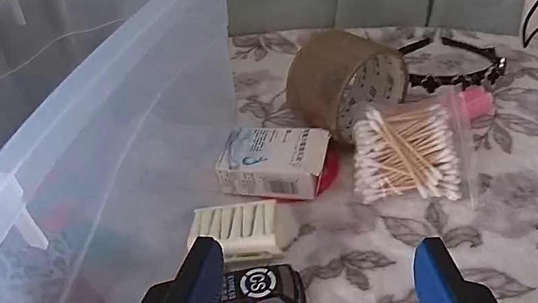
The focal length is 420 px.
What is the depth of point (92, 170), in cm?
13.8
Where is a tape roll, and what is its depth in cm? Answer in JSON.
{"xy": [342, 83], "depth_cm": 28.4}
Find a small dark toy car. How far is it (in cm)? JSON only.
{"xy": [260, 297], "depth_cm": 20.6}
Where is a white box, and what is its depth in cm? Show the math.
Location: (274, 162)
Edges: (219, 158), (322, 165)
Apparent size = √((322 - 219)² + (165 - 158)²) = 103 px
Actual size ≈ 7.4 cm
Distance = focal length × actual size / apparent size = 420 × 7.4 / 103 = 30.2 cm
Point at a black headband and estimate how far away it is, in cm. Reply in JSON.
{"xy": [463, 79], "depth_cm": 34.2}
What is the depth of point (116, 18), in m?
0.314
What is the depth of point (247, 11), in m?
0.469
